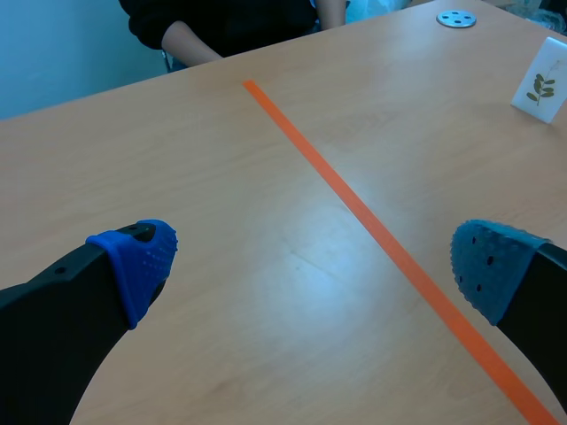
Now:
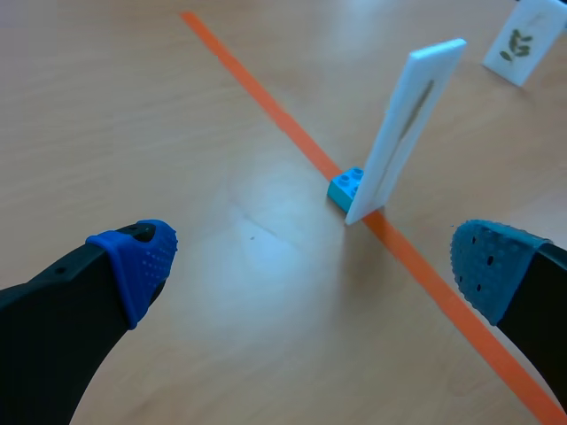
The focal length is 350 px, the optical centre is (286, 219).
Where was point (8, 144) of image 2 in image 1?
[127, 200]
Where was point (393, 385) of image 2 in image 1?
[404, 385]
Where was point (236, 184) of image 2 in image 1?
[287, 226]
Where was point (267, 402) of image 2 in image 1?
[307, 390]
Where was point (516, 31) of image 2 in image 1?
[539, 75]
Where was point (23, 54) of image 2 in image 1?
[134, 129]
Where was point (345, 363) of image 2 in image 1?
[366, 366]
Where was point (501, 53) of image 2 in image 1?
[528, 94]
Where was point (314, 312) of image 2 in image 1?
[344, 327]
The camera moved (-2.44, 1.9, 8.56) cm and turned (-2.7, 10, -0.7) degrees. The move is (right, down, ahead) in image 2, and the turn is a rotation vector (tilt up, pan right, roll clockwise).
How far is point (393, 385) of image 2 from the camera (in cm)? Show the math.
Same point in image 1: (404, 385)
Lens distortion: small
With the camera's turn undone = (404, 385) rotated by (2.7, -10, 0.7) degrees = (336, 360)
Parallax in x = 336 - 393 = -57 px
Pixels from centre = 336 - 286 = 50 px
Depth = (focal length × move right - pixels from centre × move ahead) / parallax = (350 × (-2.44) - 50 × 8.56) / (-57) = (-854 - 428) / (-57) = -1282 / (-57) = 22.5 cm
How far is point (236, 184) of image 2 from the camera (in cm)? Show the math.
Same point in image 1: (287, 226)
Lens distortion: small
With the camera's turn undone = (287, 226) rotated by (2.7, -10, 0.7) degrees = (225, 209)
Parallax in y = 209 - 184 = 25 px
Pixels from centre = 209 - 219 = -10 px
Depth = (focal length × move down - pixels from centre × move ahead) / parallax = (350 × 1.9 - (-10) × 8.56) / 25 = (665 - (-85.6)) / 25 = 750.6 / 25 = 30.0 cm
